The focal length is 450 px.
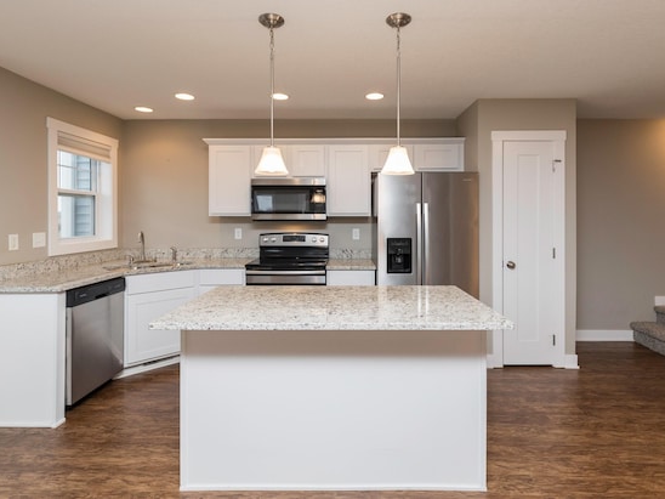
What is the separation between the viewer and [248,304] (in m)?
2.20

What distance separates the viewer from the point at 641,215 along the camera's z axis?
15.7 ft

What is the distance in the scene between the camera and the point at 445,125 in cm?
478

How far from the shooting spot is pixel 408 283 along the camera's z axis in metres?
4.05

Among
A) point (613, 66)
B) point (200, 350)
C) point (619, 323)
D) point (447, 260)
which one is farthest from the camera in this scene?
point (619, 323)

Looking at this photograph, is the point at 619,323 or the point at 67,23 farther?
the point at 619,323

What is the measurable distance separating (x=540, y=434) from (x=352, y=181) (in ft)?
9.10

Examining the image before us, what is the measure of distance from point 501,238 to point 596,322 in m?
1.85

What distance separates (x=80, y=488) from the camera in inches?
86.1

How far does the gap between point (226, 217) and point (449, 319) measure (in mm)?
3532

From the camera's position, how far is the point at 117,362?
3647mm

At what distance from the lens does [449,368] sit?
2.09 metres

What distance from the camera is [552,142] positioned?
3931 mm

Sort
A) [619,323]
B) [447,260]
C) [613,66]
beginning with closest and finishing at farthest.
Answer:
[613,66] → [447,260] → [619,323]

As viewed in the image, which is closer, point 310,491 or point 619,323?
point 310,491

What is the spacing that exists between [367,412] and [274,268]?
2.27 meters

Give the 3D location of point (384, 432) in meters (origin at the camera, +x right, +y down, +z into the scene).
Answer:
(0.25, 0.87, 2.12)

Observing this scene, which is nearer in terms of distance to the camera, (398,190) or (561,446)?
(561,446)

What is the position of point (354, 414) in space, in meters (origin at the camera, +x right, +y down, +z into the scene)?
(0.11, 0.79, 2.12)

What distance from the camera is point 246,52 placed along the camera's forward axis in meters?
2.96

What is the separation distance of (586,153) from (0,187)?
5.36 meters

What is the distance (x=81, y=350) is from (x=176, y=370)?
37.8 inches

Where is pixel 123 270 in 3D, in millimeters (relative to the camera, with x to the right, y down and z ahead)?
(-1750, 173, 3783)
